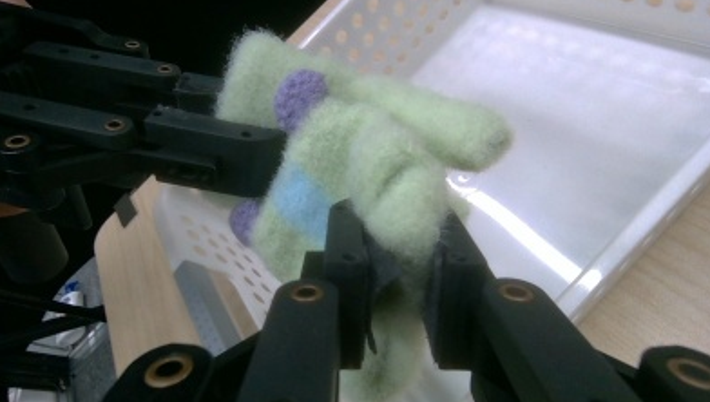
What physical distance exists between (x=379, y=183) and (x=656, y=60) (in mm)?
220

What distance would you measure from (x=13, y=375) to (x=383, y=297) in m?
1.762

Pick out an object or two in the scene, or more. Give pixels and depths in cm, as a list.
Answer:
- sock (366, 156): 9.0 cm

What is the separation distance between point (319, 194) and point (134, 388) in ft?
0.220

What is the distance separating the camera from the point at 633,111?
213 millimetres

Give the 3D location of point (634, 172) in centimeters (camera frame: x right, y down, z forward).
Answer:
(14.1, -1.4, 19.8)

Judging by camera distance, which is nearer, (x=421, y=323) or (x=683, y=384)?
(x=683, y=384)

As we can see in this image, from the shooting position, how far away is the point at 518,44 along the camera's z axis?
0.881 feet

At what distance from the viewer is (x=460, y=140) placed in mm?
94

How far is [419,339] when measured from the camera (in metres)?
0.090

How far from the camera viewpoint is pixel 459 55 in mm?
290

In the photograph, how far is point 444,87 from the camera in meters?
0.283

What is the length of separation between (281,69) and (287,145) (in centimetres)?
2.4

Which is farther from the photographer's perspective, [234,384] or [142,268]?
[142,268]

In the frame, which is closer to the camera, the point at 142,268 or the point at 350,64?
the point at 350,64

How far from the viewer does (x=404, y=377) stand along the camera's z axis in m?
0.091

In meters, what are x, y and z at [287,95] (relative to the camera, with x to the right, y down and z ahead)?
(-0.021, -0.033, 0.122)

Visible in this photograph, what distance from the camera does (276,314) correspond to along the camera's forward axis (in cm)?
6.4
